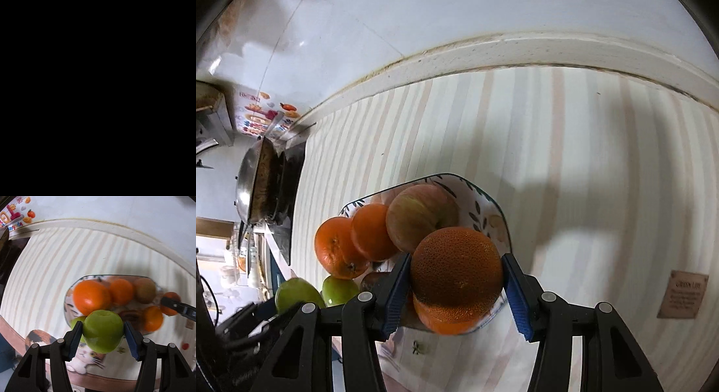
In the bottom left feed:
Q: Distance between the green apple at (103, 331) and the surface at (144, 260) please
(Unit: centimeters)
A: 28.2 centimeters
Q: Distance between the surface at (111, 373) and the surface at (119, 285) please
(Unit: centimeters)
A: 25.5 centimeters
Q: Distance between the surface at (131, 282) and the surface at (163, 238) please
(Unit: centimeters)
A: 22.6 centimeters
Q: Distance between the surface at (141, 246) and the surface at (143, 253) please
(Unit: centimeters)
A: 3.2 centimeters
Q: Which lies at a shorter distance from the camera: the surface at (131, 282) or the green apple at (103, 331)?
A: The green apple at (103, 331), I think.
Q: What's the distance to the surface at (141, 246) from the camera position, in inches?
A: 11.2 inches.
